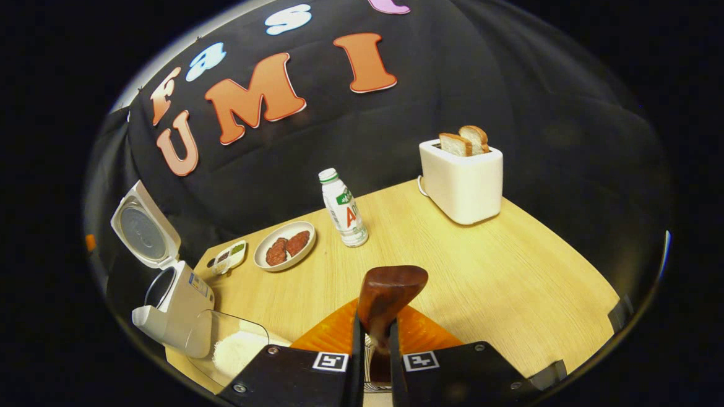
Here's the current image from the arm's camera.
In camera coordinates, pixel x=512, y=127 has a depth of 24.4 in.
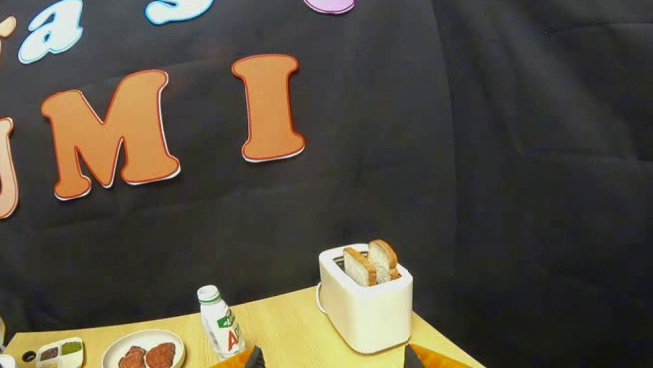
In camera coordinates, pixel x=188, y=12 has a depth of 26.6 in.
